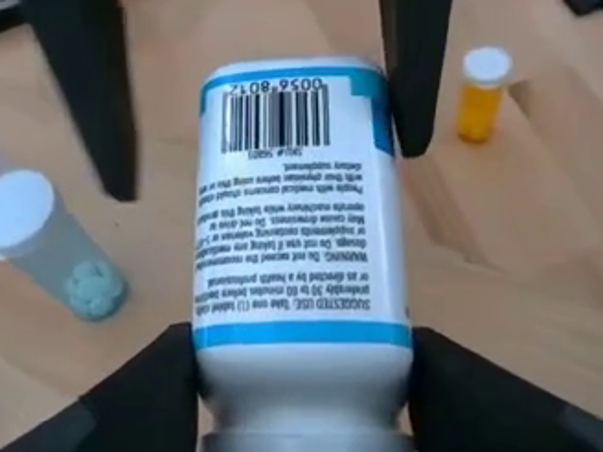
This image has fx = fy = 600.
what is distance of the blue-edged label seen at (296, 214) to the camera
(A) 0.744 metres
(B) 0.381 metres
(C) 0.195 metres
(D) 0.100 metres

D

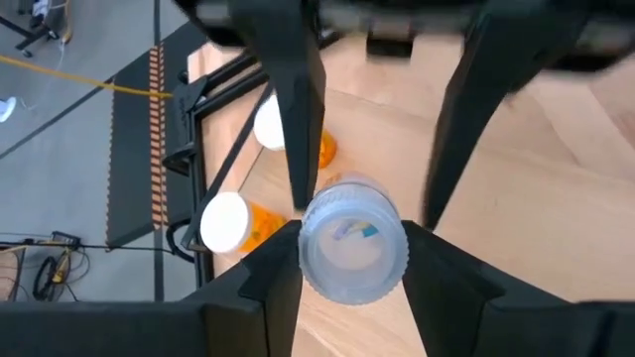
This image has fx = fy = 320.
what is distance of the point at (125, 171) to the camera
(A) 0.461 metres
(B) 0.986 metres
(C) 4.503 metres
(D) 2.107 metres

D

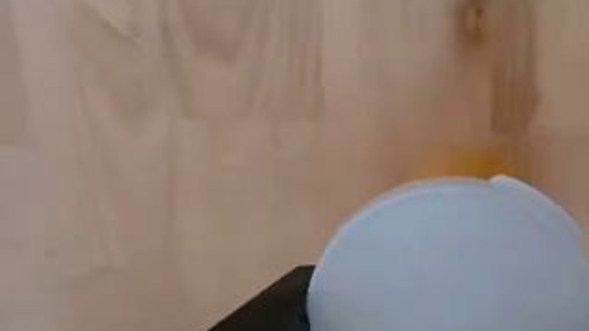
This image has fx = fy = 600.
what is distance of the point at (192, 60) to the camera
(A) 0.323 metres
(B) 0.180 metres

B

